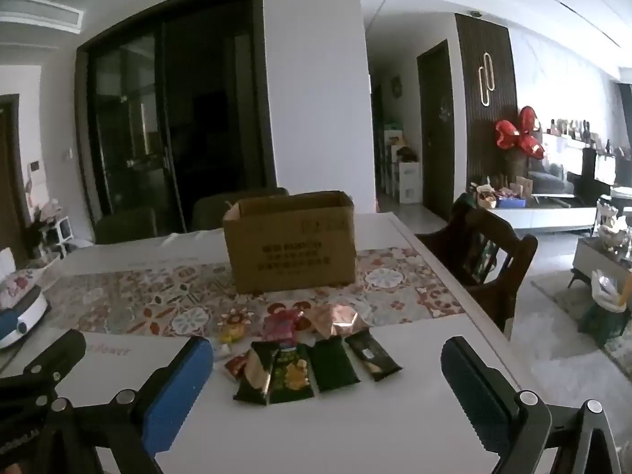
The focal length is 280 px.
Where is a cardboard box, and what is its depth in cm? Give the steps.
Location: (294, 242)
Opposite edges: (227, 247), (354, 236)
Apparent size = √((354 − 227)² + (247 − 236)²) = 127 px
Physical size ≈ 22.2 cm
Distance from the camera = focal length × physical size / apparent size = 280 × 22.2 / 127 = 48.9 cm
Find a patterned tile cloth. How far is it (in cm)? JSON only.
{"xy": [186, 301], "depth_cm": 49.7}
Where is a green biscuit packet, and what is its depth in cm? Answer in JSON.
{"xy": [331, 366], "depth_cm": 32.2}
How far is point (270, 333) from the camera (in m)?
0.376
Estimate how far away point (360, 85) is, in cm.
140.2
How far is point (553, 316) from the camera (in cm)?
130.4
